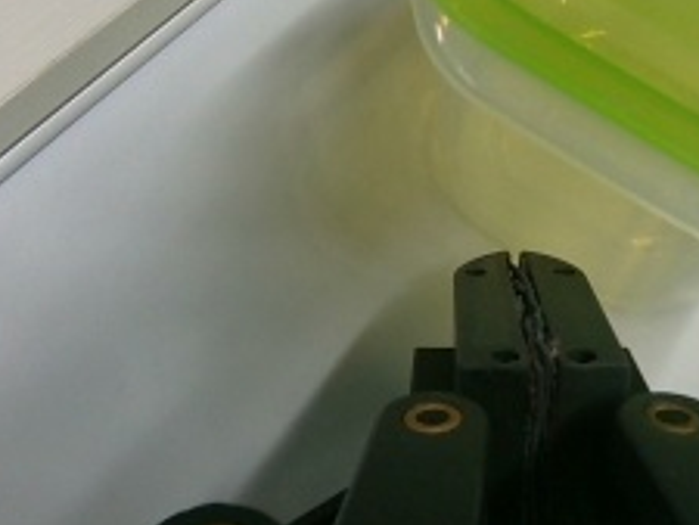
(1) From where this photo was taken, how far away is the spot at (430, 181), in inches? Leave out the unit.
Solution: 5.6
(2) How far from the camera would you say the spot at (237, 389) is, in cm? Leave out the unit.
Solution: 12.0
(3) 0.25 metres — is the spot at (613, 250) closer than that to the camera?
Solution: Yep
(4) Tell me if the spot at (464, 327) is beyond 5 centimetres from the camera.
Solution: Yep
